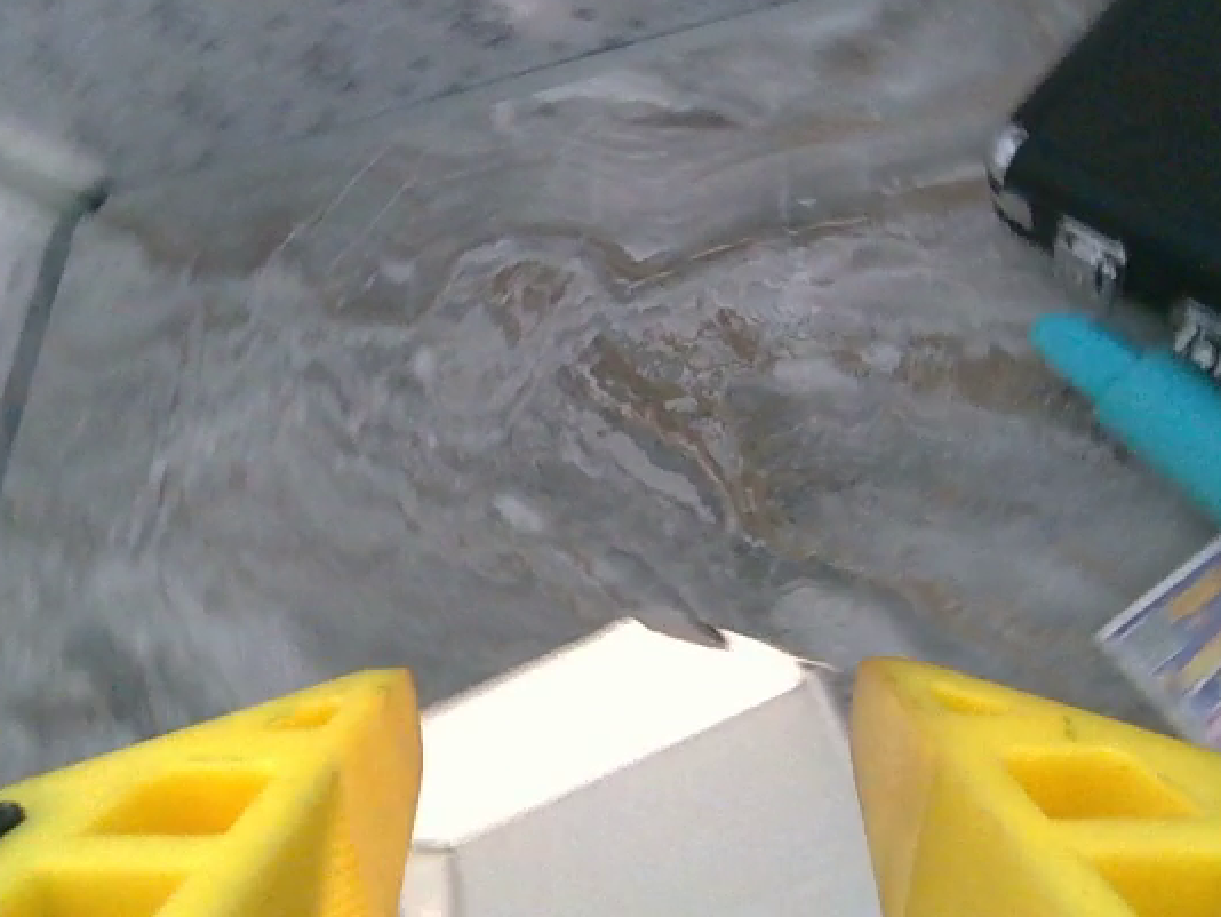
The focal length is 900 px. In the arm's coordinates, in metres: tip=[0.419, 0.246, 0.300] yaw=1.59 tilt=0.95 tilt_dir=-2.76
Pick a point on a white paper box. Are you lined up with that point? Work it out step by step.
White paper box: at (648, 774)
Spot straight below the gripper: (974, 744)
Offset right in the picture ~ -0.130 m
Offset up in the picture ~ -0.008 m
Picture right, in the arm's axes = (cos(yaw), sin(yaw)) = (cos(1.59), sin(1.59)) = (-0.019, 1.000)
Picture up, in the arm's axes = (-sin(yaw), cos(yaw)) = (-1.000, -0.019)
Move = offset right * picture right + offset up * picture up = -0.130 * (-0.019, 1.000) + (-0.008) * (-1.000, -0.019) = (0.010, -0.130) m
New position = tip + move = (0.419, 0.246) + (0.010, -0.130) = (0.429, 0.116) m
Distance to move = sqrt(0.010**2 + (-0.130)**2) = 0.130 m
Lined up (within 0.02 m)? 0.130 >= 0.02, so no
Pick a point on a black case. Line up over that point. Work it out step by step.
Black case: at (1190, 138)
Spot straight below the gripper: (974, 744)
Offset right in the picture ~ 0.109 m
Offset up in the picture ~ 0.186 m
Picture right, in the arm's axes = (cos(yaw), sin(yaw)) = (cos(1.59), sin(1.59)) = (-0.019, 1.000)
Picture up, in the arm's axes = (-sin(yaw), cos(yaw)) = (-1.000, -0.019)
Move = offset right * picture right + offset up * picture up = 0.109 * (-0.019, 1.000) + 0.186 * (-1.000, -0.019) = (-0.188, 0.105) m
New position = tip + move = (0.419, 0.246) + (-0.188, 0.105) = (0.231, 0.351) m
Distance to move = sqrt((-0.188)**2 + 0.105**2) = 0.215 m
Lined up to begin with (within 0.02 m)? 0.215 >= 0.02, so no
